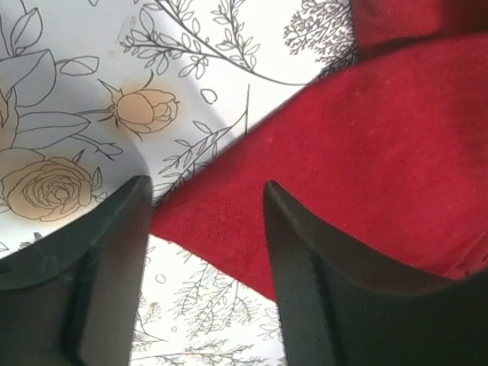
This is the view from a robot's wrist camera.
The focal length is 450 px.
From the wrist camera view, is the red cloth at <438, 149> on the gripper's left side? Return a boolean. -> false
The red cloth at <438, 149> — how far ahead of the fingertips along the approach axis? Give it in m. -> 0.031 m
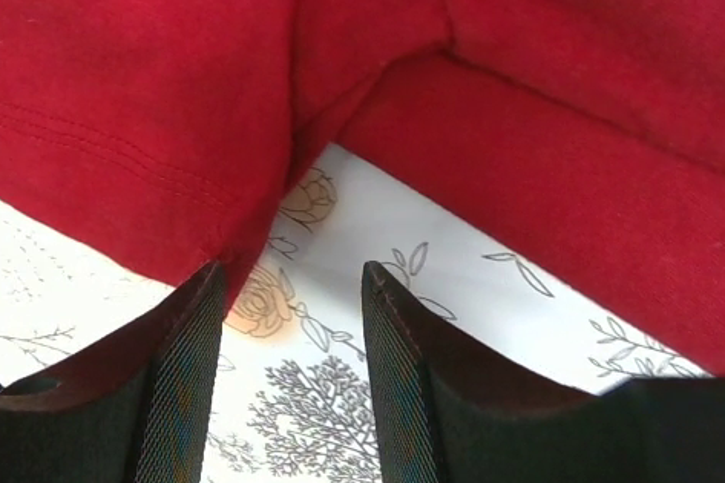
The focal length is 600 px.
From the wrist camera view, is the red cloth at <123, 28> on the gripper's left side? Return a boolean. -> true
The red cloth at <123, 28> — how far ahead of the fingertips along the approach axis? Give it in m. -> 0.042 m
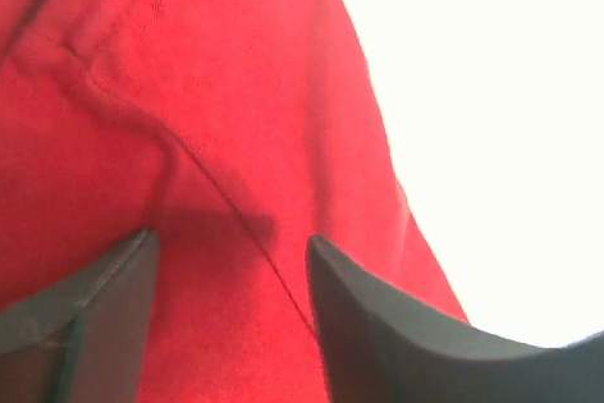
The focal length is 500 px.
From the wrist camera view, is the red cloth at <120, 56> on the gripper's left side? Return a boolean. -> true
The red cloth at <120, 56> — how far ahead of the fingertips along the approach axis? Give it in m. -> 0.033 m
